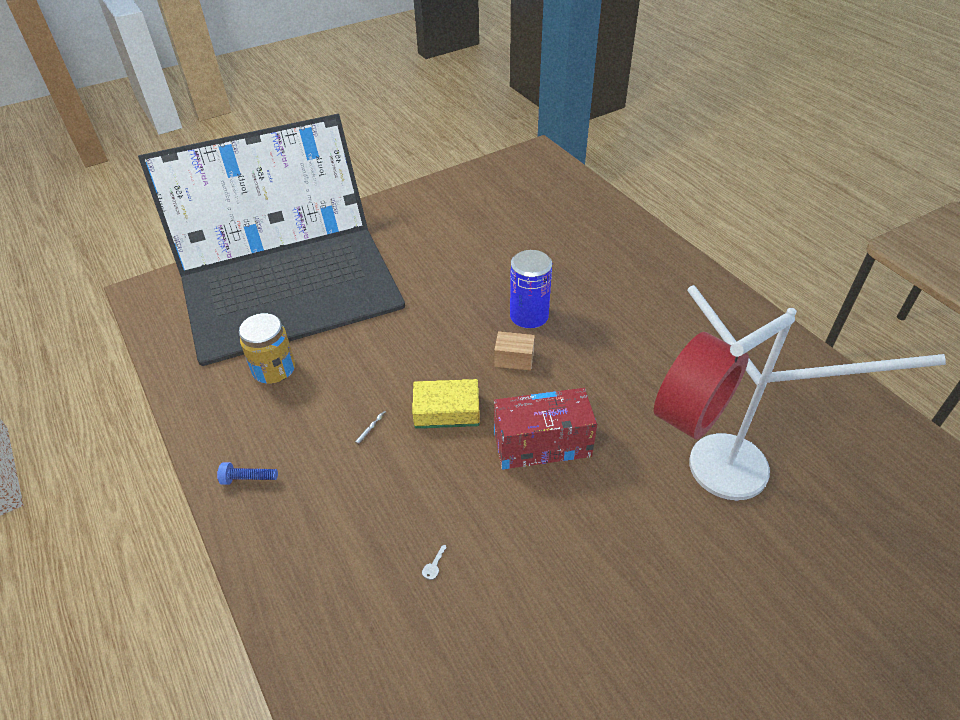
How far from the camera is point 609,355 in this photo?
1166 millimetres

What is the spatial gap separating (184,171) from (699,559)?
104.5 cm

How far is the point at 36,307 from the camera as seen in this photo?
256.6cm

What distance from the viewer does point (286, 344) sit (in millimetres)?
1108

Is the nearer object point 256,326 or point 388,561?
point 388,561

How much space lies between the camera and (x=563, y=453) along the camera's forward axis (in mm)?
1011

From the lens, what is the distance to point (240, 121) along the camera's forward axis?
11.360 feet

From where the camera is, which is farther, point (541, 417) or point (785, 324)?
point (541, 417)

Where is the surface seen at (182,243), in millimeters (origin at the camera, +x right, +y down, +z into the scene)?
(-534, -209, 1288)

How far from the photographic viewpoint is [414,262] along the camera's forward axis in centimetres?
133.9

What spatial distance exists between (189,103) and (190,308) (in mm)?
2807

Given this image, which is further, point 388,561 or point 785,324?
point 388,561

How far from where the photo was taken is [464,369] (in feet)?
3.77

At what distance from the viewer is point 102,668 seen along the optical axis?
168.8cm

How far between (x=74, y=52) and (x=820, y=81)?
12.388ft

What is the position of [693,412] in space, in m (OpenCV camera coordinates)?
(0.212, 0.052, 0.713)

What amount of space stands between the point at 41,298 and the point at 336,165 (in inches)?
72.12
